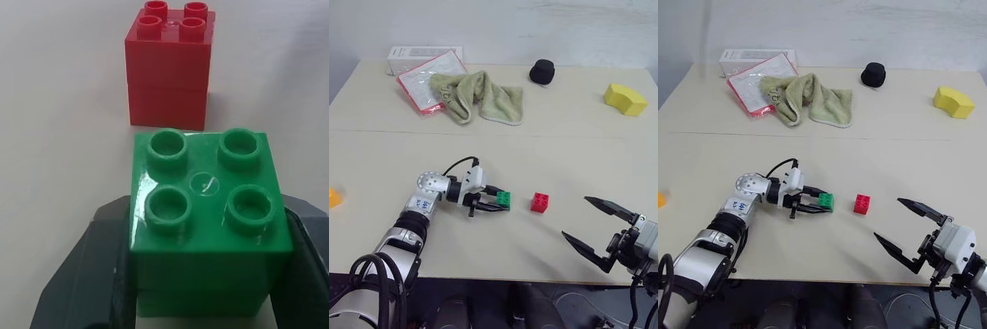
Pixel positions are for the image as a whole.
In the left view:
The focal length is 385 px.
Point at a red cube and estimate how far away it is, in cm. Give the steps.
Position in the image: (169, 66)
Opposite edges: (125, 61), (209, 67)
Size in the image = √((209 - 125)² + (67 - 61)²) = 84 px
True size ≈ 3.1 cm
Distance from the camera = focal length · true size / size in the image = 385 · 3.1 / 84 = 14.2 cm
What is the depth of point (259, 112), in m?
0.169
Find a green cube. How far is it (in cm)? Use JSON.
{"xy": [207, 211], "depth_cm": 7.7}
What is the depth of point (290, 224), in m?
0.078
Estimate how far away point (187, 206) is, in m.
0.073
